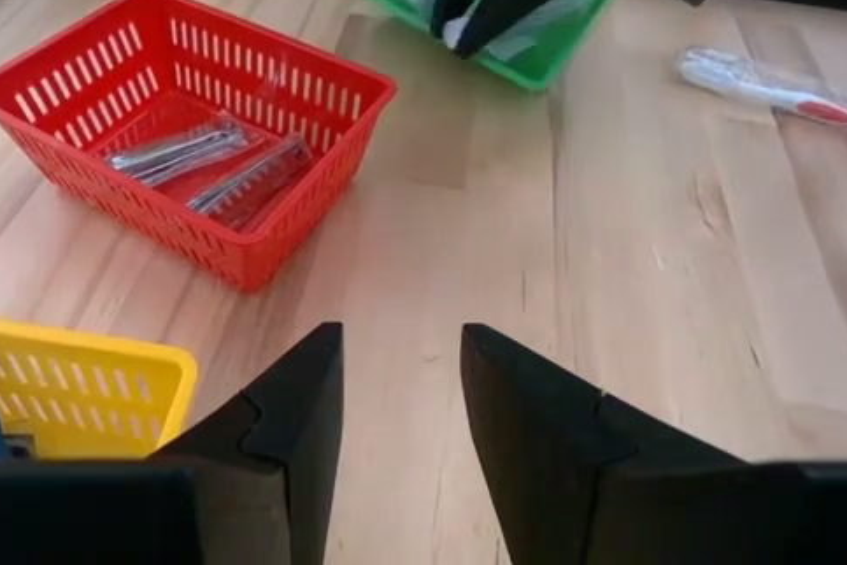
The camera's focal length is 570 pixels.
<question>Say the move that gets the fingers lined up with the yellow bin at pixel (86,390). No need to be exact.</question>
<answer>Left 0.10 m / down 0.05 m</answer>
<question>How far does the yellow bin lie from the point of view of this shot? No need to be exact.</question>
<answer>About 0.18 m</answer>
